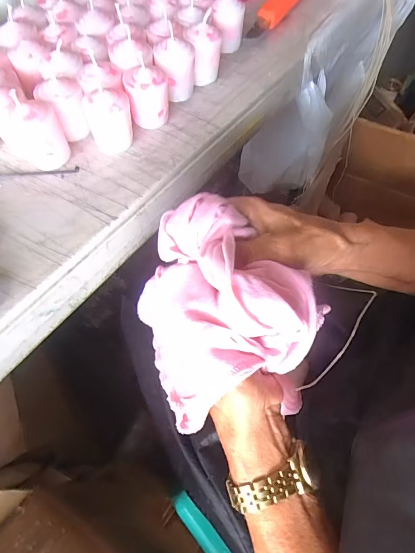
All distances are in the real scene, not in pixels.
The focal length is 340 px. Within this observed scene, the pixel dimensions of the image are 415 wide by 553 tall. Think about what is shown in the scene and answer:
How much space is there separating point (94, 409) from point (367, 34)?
0.938 meters

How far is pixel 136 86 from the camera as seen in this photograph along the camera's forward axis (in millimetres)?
288

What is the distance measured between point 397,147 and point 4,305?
25.73 inches

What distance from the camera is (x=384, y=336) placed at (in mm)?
333

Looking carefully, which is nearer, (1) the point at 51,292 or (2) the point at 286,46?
(1) the point at 51,292

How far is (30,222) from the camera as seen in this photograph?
0.267 meters

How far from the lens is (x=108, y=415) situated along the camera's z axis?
2.778ft

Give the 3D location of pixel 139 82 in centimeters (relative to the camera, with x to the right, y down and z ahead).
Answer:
(-5.8, -16.4, 28.6)

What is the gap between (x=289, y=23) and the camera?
0.417 meters

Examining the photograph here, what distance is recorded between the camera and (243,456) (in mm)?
194

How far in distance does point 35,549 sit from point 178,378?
0.307 metres

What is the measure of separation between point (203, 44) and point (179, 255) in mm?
228

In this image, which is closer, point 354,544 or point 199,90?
point 354,544

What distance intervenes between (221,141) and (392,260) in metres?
0.188

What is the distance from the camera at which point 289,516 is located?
0.194m

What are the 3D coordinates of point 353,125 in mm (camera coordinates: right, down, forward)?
(255, -263, 590)

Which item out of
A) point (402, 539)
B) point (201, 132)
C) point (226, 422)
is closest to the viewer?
point (402, 539)

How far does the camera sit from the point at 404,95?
1238 mm

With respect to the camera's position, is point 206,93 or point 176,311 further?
point 206,93

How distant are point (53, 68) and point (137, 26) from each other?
0.102 metres

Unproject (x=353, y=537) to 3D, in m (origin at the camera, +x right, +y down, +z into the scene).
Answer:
(0.072, 0.130, 0.168)

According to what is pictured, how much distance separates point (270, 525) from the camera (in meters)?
0.190

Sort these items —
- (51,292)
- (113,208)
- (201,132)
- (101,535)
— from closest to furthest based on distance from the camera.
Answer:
(51,292) < (113,208) < (201,132) < (101,535)
